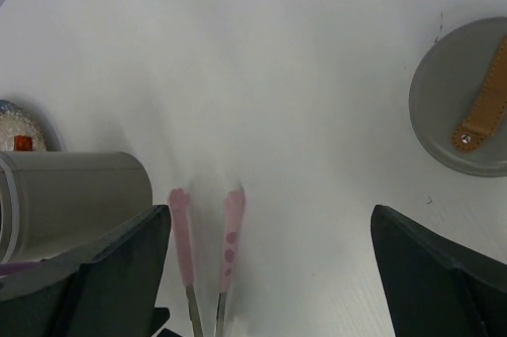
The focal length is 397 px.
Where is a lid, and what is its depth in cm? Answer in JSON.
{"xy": [497, 97], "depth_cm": 25.3}
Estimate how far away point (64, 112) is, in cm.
51.2
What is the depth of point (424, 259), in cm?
9.9
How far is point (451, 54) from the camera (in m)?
0.274
